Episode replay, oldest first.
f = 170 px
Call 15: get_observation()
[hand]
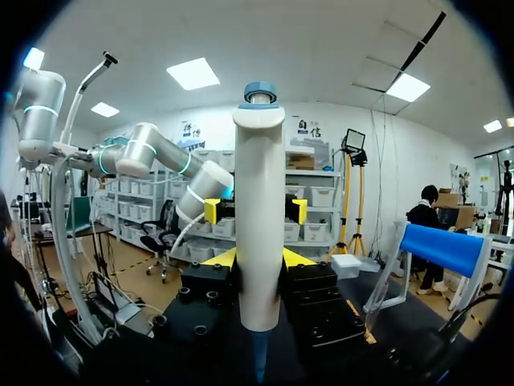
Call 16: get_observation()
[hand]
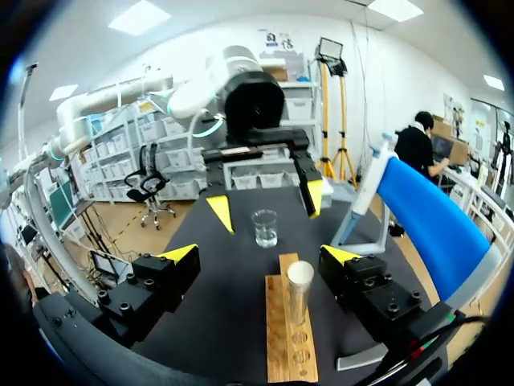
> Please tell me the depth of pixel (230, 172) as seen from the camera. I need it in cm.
213
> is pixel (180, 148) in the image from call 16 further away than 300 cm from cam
no
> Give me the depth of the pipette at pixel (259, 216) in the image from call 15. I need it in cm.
8
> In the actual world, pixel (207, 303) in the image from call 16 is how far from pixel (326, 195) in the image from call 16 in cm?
48
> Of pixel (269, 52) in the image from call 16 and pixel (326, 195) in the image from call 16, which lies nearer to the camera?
pixel (326, 195) in the image from call 16
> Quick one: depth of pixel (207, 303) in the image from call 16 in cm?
29
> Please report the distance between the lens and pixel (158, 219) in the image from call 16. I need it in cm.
190
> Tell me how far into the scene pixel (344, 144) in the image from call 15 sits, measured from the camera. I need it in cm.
164
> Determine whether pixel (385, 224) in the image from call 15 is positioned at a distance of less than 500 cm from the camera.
yes
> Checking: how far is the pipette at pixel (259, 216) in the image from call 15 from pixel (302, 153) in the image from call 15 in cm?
208
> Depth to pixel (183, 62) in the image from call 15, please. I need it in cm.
153
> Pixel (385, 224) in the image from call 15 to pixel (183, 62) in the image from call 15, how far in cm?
377
